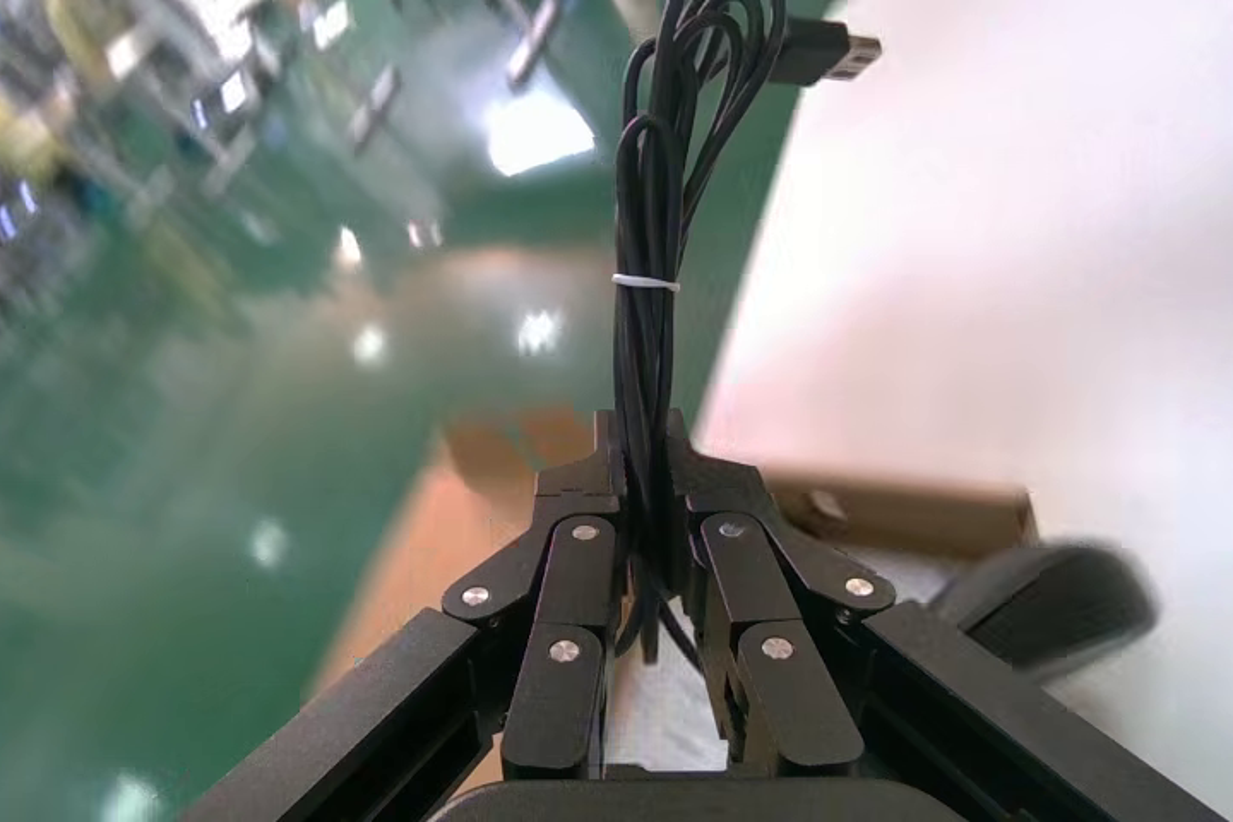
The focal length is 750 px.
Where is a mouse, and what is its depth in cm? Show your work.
Location: (1052, 600)
Endpoints: (1017, 551), (1075, 670)
Span in the image = √((1075 - 1017)² + (670 - 551)²) = 132 px
Actual span ≈ 4.5 cm
Depth = focal length · actual span / span in the image = 750 · 4.5 / 132 = 25.6 cm
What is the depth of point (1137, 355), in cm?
33.4
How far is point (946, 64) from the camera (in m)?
0.508
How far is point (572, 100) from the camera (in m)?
2.546
